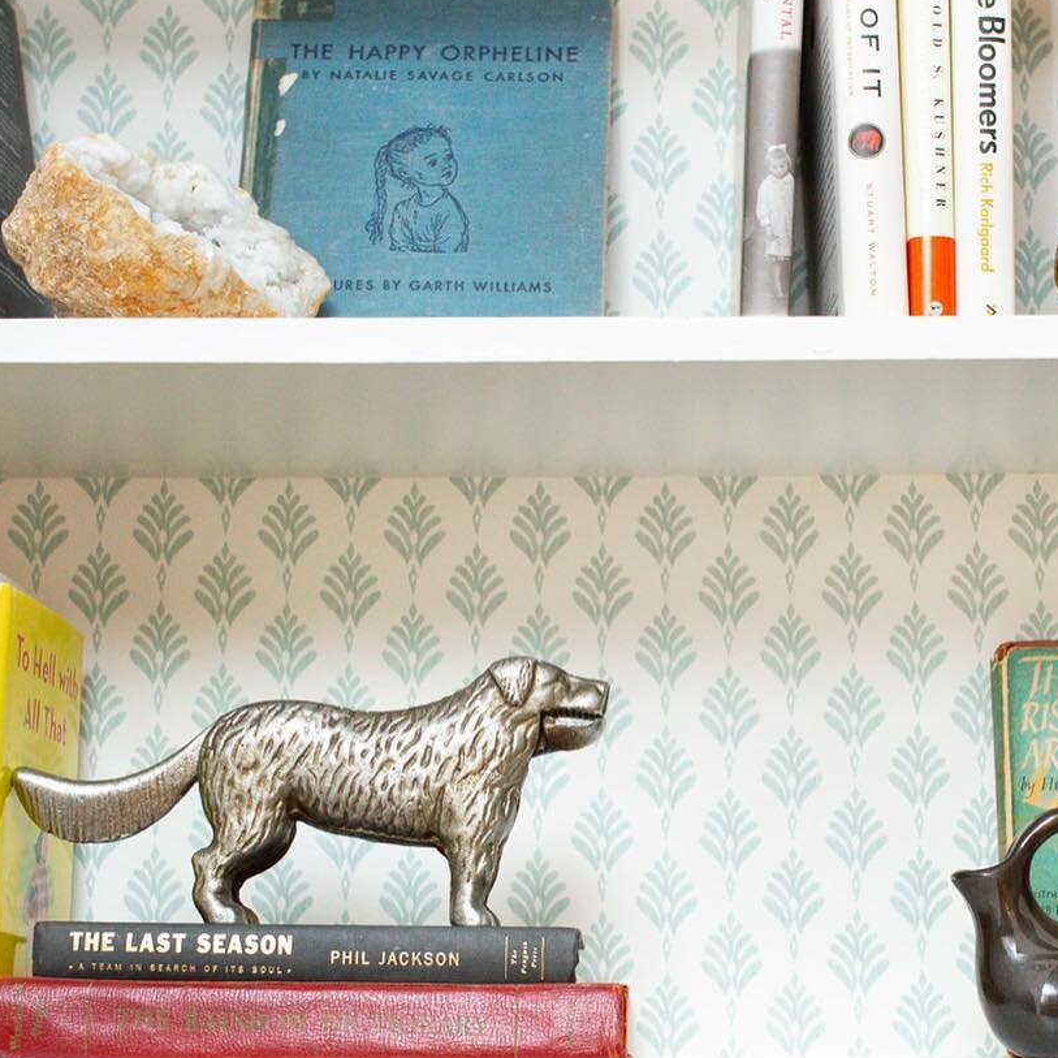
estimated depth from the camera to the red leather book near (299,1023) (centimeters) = 115.8
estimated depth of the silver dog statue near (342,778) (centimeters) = 121.1
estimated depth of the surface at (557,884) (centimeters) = 134.3
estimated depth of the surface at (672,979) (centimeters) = 134.1
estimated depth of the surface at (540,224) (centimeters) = 132.8
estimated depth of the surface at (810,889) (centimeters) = 134.8
